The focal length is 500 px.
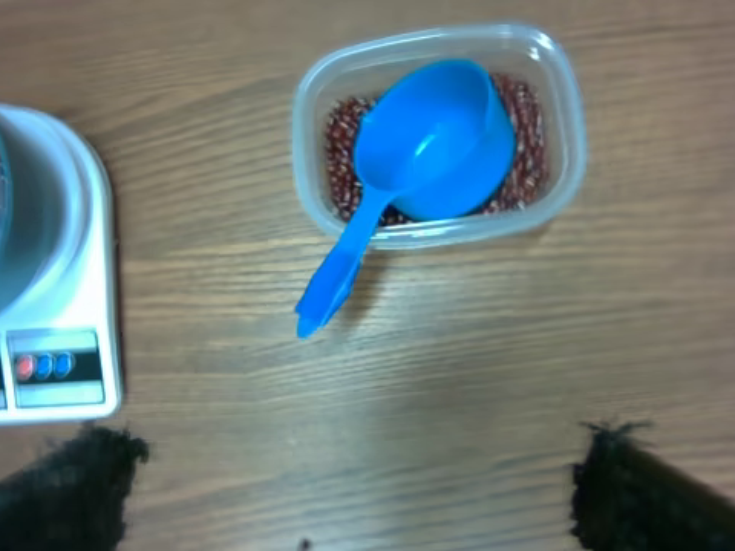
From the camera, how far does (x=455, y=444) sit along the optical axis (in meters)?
0.332

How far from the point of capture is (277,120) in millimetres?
357

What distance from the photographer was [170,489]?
1.138 ft

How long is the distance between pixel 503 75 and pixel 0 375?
39.5 centimetres

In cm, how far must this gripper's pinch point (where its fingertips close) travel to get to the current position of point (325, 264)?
17.9

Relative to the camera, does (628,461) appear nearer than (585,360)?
Yes

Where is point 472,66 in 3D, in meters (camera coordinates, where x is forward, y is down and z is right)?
(0.263, -0.111, 0.056)

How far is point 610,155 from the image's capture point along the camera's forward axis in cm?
33.5

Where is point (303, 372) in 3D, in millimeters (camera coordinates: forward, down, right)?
(344, 67, -44)

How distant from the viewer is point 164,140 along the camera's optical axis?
36.4cm

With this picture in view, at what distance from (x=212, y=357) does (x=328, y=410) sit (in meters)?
0.091

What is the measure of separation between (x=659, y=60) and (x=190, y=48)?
333mm

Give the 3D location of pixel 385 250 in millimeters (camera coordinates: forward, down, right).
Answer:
(344, -17, 12)

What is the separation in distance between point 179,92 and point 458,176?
0.232m

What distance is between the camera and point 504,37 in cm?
27.8

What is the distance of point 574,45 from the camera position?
1.124 feet

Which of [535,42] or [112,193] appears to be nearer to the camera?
[535,42]

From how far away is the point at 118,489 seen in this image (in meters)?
0.088

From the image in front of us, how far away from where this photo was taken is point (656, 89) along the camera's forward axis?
1.102 ft

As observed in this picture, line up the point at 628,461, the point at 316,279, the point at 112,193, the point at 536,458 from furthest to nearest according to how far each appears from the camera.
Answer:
1. the point at 112,193
2. the point at 536,458
3. the point at 316,279
4. the point at 628,461

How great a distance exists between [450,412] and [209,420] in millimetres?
168

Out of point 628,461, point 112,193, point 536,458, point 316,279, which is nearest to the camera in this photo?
point 628,461

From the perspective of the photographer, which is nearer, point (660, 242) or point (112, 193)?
point (660, 242)

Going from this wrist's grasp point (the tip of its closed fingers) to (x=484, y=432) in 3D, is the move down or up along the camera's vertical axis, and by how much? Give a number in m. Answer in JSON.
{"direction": "down", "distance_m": 0.070}

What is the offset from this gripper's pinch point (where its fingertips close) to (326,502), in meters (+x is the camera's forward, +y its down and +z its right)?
(0.242, 0.120, -0.026)

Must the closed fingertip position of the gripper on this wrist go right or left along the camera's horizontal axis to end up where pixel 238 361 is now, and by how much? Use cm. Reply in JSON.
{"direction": "left", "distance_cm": 9.0}

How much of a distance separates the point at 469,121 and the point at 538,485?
238 mm
